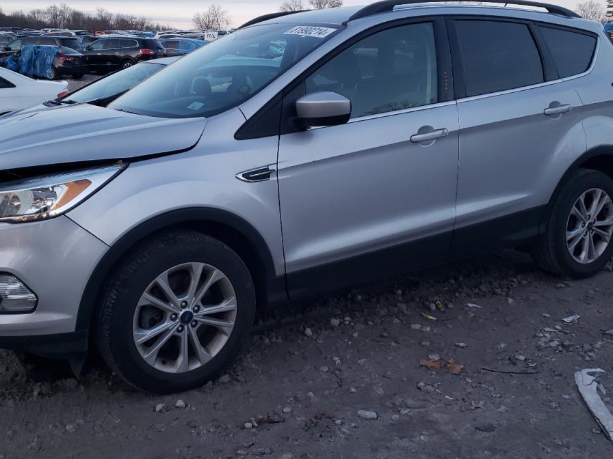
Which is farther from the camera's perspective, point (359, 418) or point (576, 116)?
point (576, 116)

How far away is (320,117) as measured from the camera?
3.48m

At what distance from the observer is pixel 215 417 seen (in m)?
3.34

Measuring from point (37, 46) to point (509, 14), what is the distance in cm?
2694

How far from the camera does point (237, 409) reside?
342 centimetres

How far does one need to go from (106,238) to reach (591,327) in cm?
304

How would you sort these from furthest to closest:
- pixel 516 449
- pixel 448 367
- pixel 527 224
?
pixel 527 224
pixel 448 367
pixel 516 449

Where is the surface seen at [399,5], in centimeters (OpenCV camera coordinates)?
(57, -139, 420)

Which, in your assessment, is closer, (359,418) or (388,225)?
(359,418)

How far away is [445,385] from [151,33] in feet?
212

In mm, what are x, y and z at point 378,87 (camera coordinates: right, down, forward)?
(420, -832, 3964)

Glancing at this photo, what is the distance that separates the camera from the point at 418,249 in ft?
13.6

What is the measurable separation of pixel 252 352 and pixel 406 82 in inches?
72.4

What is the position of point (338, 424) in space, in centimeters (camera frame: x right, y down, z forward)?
(15, 93, 329)

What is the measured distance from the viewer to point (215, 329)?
3.59m

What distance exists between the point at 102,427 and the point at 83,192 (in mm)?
1120

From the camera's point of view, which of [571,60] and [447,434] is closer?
[447,434]

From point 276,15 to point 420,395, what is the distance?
9.63 feet

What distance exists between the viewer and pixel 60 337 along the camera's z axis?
315 centimetres

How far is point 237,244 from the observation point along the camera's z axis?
3.61m

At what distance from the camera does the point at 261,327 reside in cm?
433

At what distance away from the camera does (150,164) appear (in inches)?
128

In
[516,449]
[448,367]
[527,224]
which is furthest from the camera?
[527,224]
